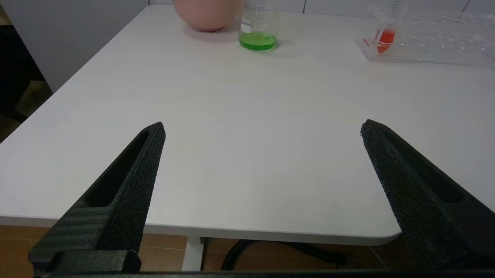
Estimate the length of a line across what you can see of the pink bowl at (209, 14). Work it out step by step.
Actual size ≈ 11.3 cm
Edges: (179, 15), (235, 15)
Size in pixels = 235 − 179 = 56 px
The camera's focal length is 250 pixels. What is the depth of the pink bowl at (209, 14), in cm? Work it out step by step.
Distance = focal length × actual size / size in pixels = 250 × 11.3 / 56 = 50.4 cm
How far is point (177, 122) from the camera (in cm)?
31.4
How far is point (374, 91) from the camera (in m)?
0.386
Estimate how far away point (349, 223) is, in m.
0.227
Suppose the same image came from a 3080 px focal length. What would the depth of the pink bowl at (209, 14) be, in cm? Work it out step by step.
Distance = focal length × actual size / size in pixels = 3080 × 11.3 / 56 = 621.5 cm
